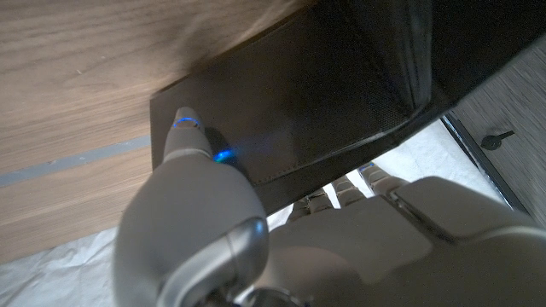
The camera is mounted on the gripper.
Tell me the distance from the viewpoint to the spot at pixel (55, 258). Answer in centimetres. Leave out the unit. 40.9
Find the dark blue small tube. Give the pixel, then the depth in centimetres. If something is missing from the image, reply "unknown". unknown
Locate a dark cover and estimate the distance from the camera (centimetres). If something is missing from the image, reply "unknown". (298, 94), 13.2 centimetres
